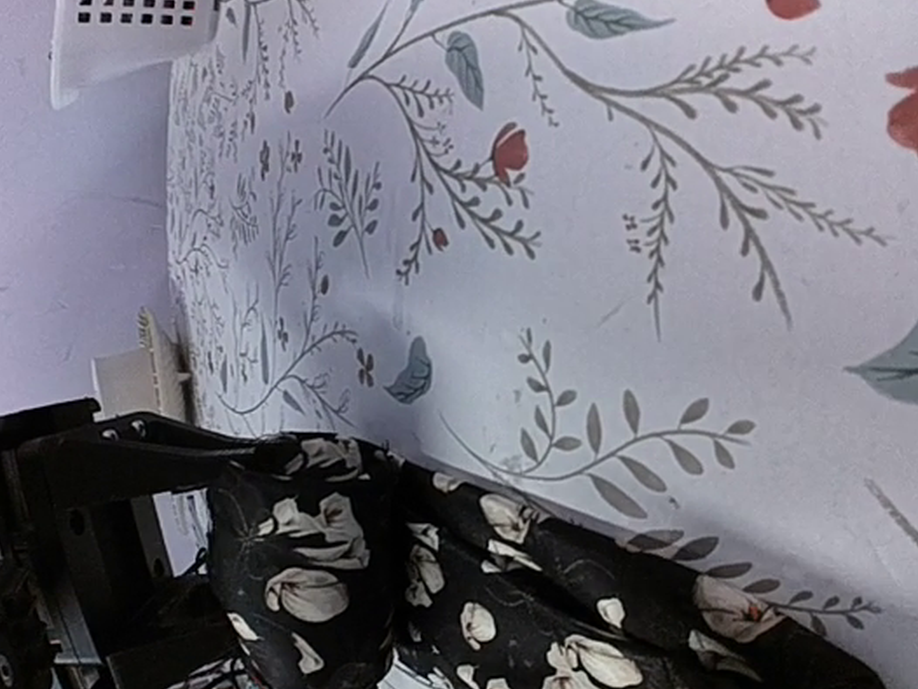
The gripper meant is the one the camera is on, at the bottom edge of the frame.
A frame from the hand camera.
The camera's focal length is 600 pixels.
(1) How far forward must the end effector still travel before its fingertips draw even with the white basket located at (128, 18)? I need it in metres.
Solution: About 0.266 m along the axis.
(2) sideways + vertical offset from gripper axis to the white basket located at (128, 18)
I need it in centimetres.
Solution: Go 22.5 cm left and 17.1 cm up.
